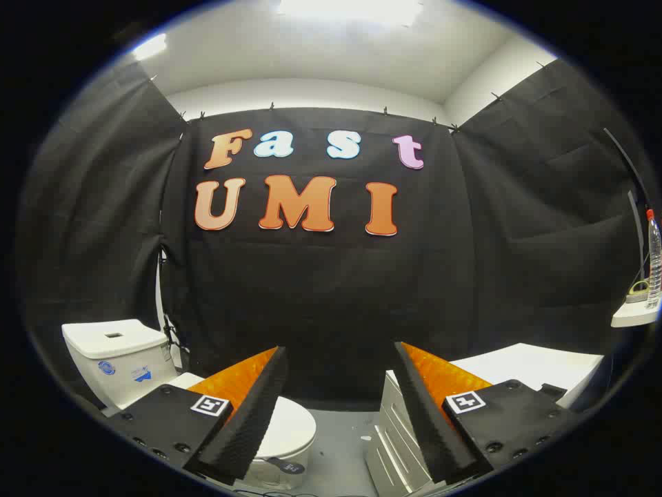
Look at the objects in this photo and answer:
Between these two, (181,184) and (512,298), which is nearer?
(512,298)

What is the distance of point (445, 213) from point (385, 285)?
666 millimetres

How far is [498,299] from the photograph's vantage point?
102.3 centimetres

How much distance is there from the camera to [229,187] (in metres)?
1.34

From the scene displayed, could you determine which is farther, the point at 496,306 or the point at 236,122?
the point at 236,122

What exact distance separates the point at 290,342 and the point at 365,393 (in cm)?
73.4

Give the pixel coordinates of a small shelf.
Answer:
(635, 314)

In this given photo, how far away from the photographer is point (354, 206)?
4.329 ft

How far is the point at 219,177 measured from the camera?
4.413ft

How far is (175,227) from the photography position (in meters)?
1.34

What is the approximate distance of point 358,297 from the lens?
1276 millimetres

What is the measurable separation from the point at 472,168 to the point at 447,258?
773 millimetres

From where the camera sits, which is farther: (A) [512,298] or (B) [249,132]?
(B) [249,132]

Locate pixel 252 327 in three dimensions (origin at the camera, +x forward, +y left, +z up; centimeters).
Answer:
(130.7, 52.4, -58.9)

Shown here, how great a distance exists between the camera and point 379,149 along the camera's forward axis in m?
1.38

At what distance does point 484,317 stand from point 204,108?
10.314ft

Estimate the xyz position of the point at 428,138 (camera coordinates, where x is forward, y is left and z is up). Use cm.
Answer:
(139.8, -74.3, 98.7)

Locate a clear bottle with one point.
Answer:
[654, 259]

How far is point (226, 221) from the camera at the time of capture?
132.7 centimetres
